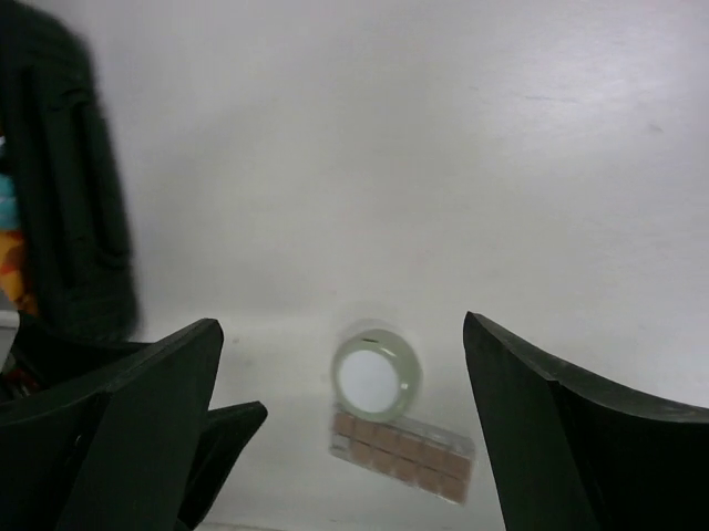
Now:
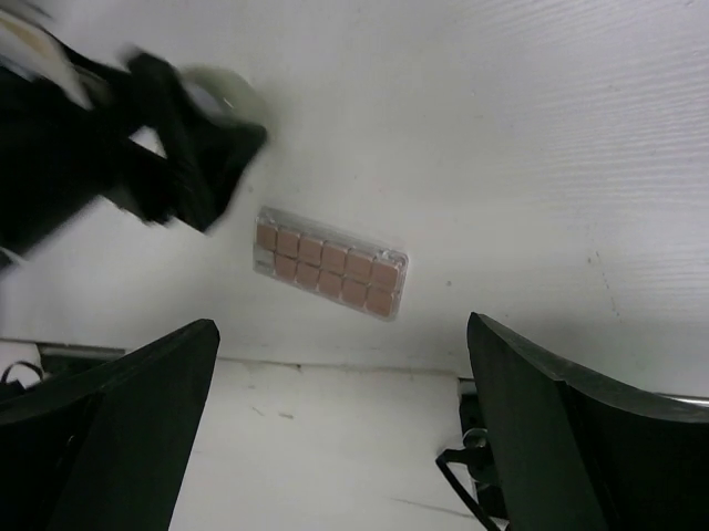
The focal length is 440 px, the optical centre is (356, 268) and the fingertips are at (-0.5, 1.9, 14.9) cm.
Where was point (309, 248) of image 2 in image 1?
[385, 436]
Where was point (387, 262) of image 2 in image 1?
[458, 453]
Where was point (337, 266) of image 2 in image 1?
[411, 453]
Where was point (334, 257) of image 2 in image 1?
[408, 445]
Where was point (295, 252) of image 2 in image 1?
[370, 439]
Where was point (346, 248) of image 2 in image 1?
[419, 438]
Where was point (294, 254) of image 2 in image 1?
[369, 441]
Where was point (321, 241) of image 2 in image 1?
[396, 431]
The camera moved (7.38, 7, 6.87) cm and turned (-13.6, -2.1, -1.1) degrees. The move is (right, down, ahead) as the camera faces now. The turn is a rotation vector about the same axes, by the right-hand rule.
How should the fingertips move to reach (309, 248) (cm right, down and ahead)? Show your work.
Same point in image 1: (385, 436)
Lens distortion: small
Without the rotation = (385, 436) rotated by (13.6, 2.1, 1.1) degrees = (397, 325)
Disparity in x = 397 - 309 = 88 px
Pixels from centre = 397 - 356 = 41 px
Depth = (focal length * move right - pixels from centre * move ahead) / disparity = (440 * 7.38 - 41 * 6.87) / 88 = (3247.2 - 281.67) / 88 = 2965.53 / 88 = 33.7 cm
Right of the camera = (x - centre x) * depth / focal length = (309 - 356) * 33.7 / 440 = -3.6 cm
Down from the camera = (y - centre y) * depth / focal length = (248 - 268) * 33.7 / 440 = -1.5 cm
Offset = (right, down, depth) - fingertips = (-3.6, -1.5, 33.7) - (-0.5, 1.9, 14.9) = (-3.1, -3.4, 18.8) cm
Between the fingers? no
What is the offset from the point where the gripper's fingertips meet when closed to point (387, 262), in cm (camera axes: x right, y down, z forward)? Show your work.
Same point in image 1: (458, 453)
Lens distortion: small
Without the rotation = (458, 453) rotated by (13.6, 2.1, 1.1) degrees = (465, 342)
Disparity in y = 342 - 262 = 80 px
Pixels from centre = 342 - 268 = 74 px
Depth = (focal length * move down - pixels from centre * move ahead) / disparity = (440 * 7 - 74 * 6.87) / 80 = (3080 - 508.38) / 80 = 2571.62 / 80 = 32.1 cm
Right of the camera = (x - centre x) * depth / focal length = (387 - 356) * 32.1 / 440 = 2.3 cm
Down from the camera = (y - centre y) * depth / focal length = (262 - 268) * 32.1 / 440 = -0.4 cm
Offset = (right, down, depth) - fingertips = (2.3, -0.4, 32.1) - (-0.5, 1.9, 14.9) = (2.8, -2.3, 17.2) cm
Between the fingers? no
